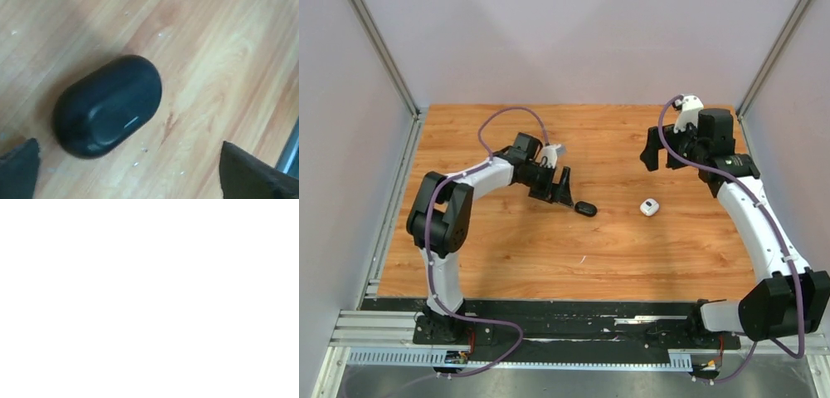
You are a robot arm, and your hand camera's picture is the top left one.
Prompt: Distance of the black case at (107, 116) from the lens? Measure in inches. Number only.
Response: 5.9

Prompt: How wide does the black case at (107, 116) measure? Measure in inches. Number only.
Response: 1.4

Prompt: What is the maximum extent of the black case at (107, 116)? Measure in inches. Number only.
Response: 2.5

